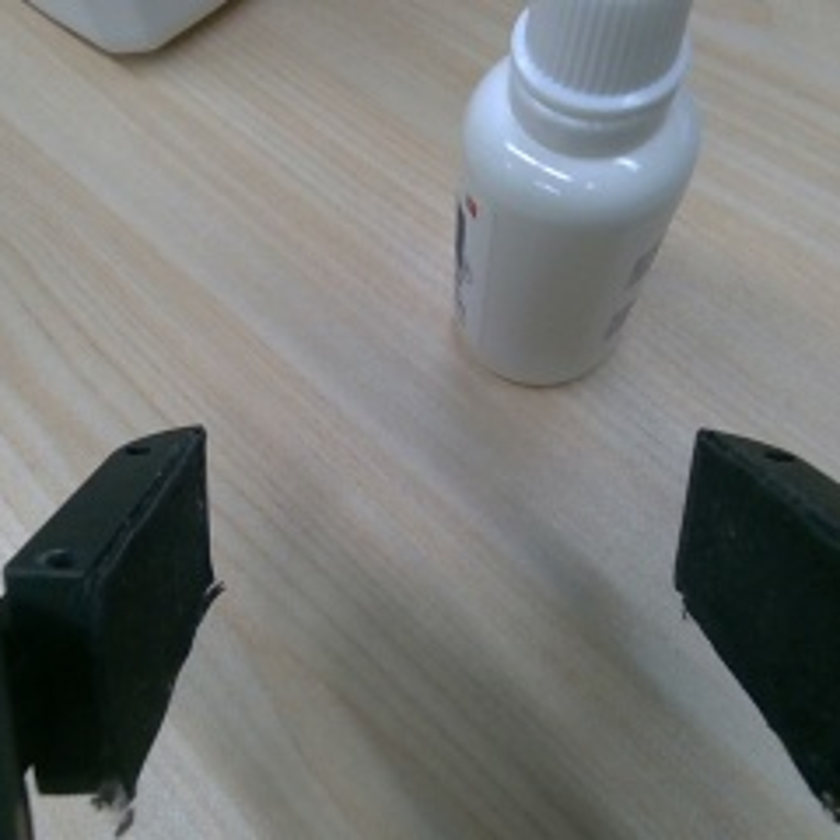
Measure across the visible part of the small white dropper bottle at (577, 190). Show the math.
Actual span ≈ 2.8 cm
Opposite edges: (464, 185), (681, 196)
Apparent span = sqrt((681 - 464)^2 + (196 - 185)^2) = 217 px
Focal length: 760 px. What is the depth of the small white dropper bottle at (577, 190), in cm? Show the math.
Depth = focal length * actual span / apparent span = 760 * 2.8 / 217 = 9.8 cm
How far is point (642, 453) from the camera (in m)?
0.133
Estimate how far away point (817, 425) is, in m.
0.133
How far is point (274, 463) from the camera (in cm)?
13.7
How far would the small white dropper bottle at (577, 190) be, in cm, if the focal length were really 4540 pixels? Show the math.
Depth = focal length * actual span / apparent span = 4540 * 2.8 / 217 = 58.6 cm
